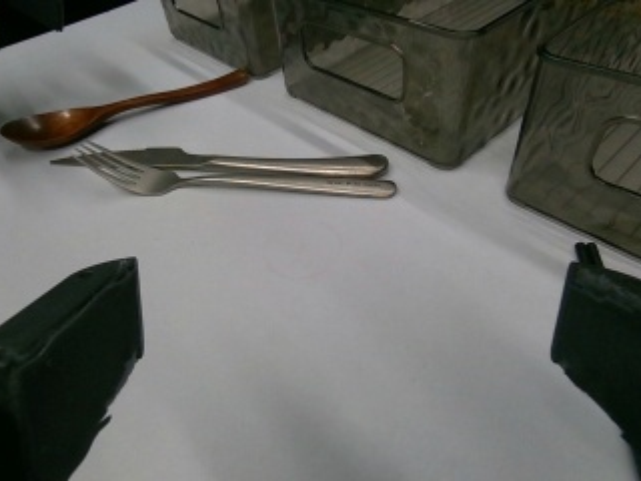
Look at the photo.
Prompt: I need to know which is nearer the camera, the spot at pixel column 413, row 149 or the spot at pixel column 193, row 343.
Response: the spot at pixel column 193, row 343

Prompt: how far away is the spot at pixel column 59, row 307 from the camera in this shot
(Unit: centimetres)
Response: 6.4 centimetres

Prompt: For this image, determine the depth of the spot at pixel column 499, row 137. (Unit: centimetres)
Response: 26.1 centimetres

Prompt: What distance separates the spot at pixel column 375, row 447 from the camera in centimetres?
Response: 15.1 centimetres

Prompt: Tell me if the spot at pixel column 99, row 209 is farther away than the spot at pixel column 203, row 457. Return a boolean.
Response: true

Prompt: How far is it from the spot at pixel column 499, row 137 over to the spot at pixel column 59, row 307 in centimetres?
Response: 25.4 centimetres

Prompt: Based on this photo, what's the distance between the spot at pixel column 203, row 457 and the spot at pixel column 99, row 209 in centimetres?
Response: 17.0 centimetres

